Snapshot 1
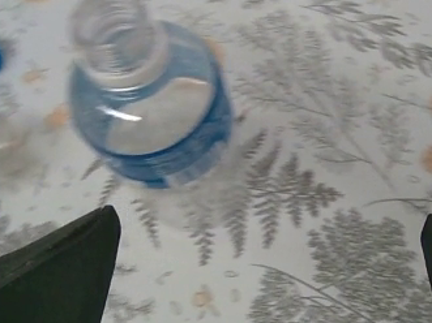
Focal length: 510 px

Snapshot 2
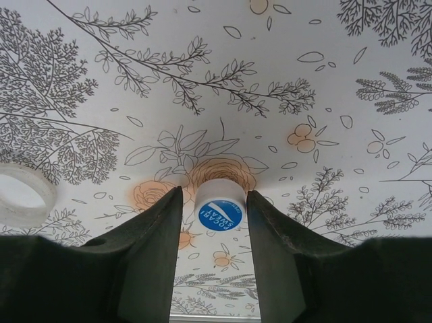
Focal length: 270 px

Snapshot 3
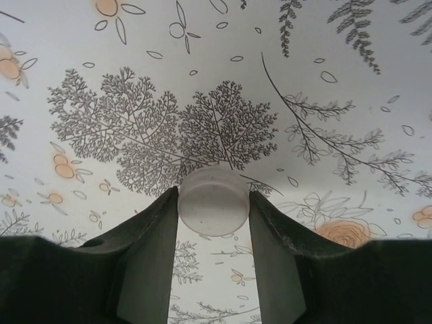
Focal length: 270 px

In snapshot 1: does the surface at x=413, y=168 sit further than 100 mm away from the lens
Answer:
Yes.
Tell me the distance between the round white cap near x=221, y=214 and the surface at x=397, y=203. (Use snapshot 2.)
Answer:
111 mm.
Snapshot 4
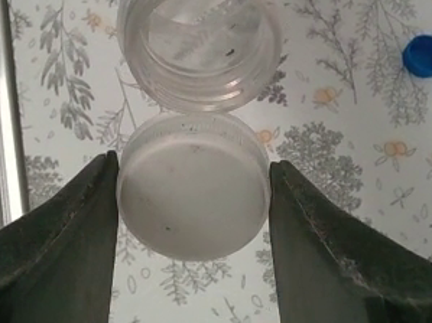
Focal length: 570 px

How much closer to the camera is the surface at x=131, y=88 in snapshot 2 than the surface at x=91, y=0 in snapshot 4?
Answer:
298 mm.
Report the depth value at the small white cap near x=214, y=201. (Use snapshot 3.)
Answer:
138 mm.
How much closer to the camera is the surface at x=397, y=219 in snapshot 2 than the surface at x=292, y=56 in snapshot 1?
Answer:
173 mm.
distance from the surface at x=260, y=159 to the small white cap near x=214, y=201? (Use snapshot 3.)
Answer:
35 mm.
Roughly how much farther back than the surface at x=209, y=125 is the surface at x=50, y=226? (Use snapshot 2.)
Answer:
42 mm.
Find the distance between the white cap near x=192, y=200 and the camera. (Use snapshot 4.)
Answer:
144 mm.
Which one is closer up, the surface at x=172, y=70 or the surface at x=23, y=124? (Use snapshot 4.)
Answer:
The surface at x=172, y=70.
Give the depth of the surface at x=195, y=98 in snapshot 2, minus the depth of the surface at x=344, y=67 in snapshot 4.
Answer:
-297 mm.
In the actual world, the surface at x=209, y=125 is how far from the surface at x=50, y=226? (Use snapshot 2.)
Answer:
132 mm.
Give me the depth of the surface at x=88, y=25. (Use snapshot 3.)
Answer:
119 mm.
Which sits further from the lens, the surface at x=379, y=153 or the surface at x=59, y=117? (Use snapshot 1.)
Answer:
The surface at x=59, y=117.
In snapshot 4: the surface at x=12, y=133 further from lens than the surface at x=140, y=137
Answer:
Yes.
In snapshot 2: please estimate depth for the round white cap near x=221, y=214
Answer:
139 mm.
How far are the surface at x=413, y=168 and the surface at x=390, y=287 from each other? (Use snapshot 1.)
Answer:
73 mm.
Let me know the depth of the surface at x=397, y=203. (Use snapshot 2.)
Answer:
162 mm.
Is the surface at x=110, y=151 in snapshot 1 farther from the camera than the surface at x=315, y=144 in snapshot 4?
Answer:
No.
